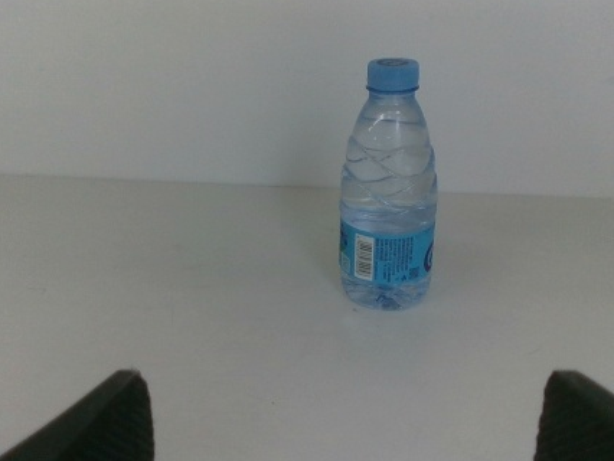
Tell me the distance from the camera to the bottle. around 406 millimetres
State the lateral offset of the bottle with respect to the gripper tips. right by 40 millimetres
